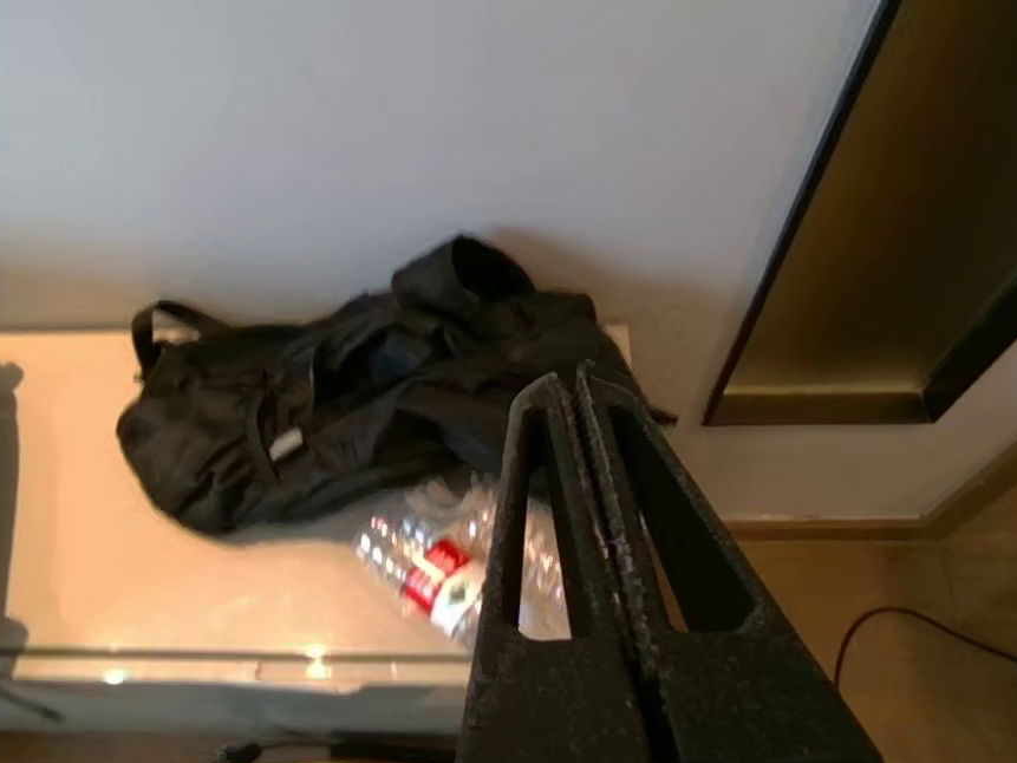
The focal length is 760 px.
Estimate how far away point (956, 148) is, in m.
0.577
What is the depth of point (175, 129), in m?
0.581
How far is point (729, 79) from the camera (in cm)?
52.1
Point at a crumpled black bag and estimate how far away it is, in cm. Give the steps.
Position in the image: (345, 390)
Endpoints: (118, 439), (603, 331)
Apparent size = sqrt((603 - 118)^2 + (439 - 331)^2) = 497 px
Real size ≈ 44.3 cm
Distance from the camera = focal length * real size / apparent size = 760 * 44.3 / 497 = 67.7 cm
